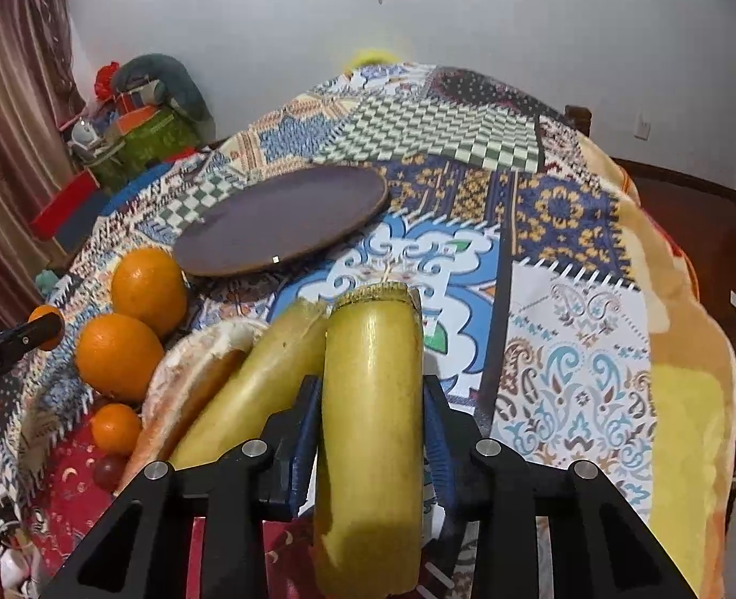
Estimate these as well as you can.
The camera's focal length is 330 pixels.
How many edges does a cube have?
A cube has 12 edges.
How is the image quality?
Fairly clear, slightly soft and grainy
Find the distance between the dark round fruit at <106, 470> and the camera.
About 4.7 inches
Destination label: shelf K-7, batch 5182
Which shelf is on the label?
The label says shelf K-7.
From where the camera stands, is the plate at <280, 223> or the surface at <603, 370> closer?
The surface at <603, 370>
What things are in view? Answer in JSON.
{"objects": ["dark plate", "oranges", "small dark round fruit", "thick yellow-green pieces", "pale and orange-brown piece", "black gripper", "patchwork cloth", "curtain", "wall"]}
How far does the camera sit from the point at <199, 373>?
About 4.9 inches
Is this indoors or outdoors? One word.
Indoors
